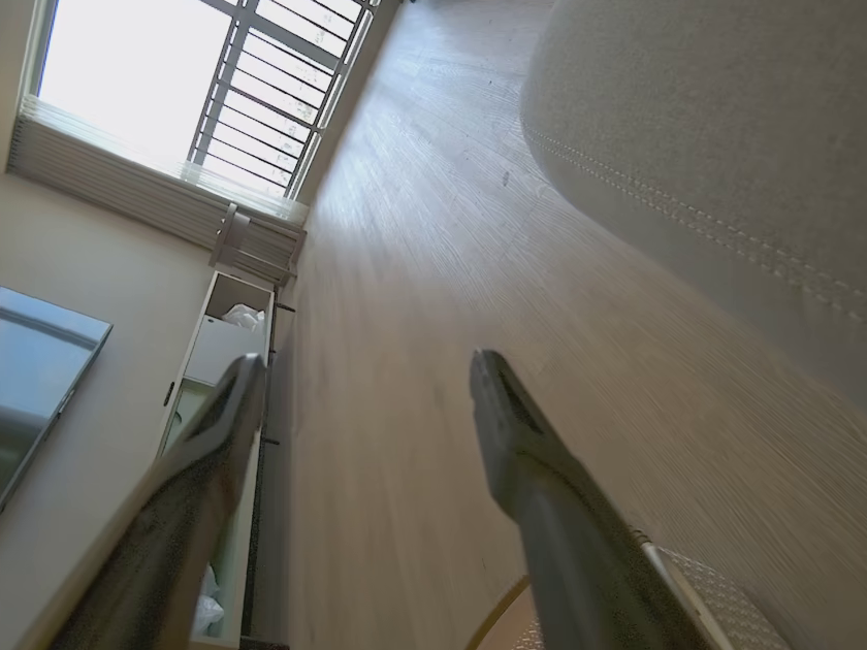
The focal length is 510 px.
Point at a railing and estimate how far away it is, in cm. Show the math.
Location: (302, 19)
Opposite edges: (228, 31), (346, 76)
Size in the image = sqrt((346 - 228)^2 + (76 - 31)^2) = 126 px
Real size ≈ 78.0 cm
Distance from the camera = focal length * real size / size in the image = 510 * 78.0 / 126 = 315.7 cm
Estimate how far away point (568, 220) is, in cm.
86.6
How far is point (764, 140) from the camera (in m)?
0.187
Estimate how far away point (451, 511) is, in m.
0.898
